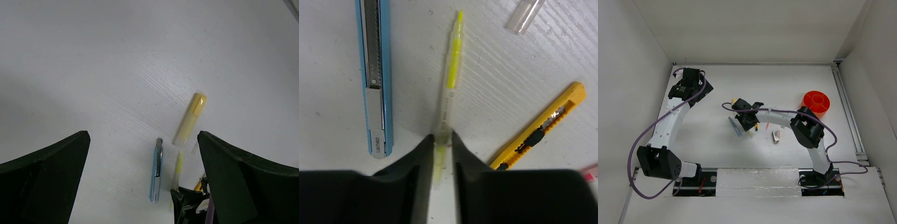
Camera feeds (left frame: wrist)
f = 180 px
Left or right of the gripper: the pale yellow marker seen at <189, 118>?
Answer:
right
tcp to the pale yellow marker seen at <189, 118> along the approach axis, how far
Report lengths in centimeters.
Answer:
14.8 centimeters
